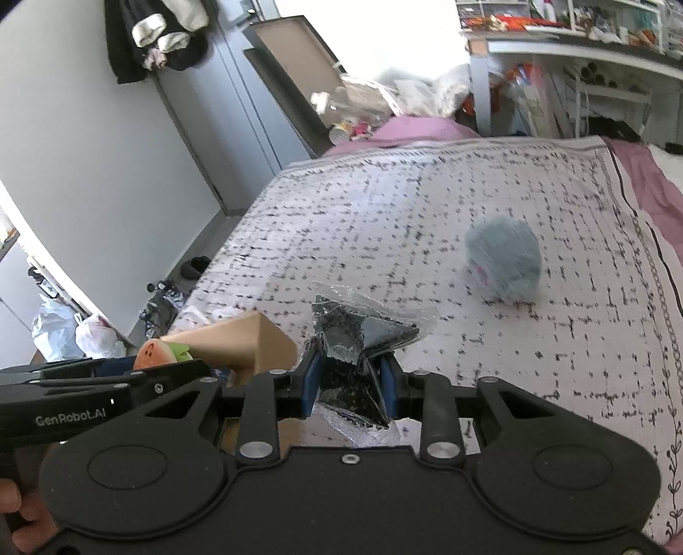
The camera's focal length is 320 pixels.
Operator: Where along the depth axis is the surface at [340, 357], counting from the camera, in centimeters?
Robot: Depth: 13.1 cm.
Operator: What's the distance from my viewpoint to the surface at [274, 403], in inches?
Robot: 3.0 in or so.
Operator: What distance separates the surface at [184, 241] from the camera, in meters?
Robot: Roughly 1.493 m from the viewpoint.
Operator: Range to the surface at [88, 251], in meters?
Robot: Depth: 0.990 m.
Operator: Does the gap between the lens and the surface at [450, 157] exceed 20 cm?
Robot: yes
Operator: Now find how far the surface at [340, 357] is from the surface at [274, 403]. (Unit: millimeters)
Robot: Estimated: 57 mm.
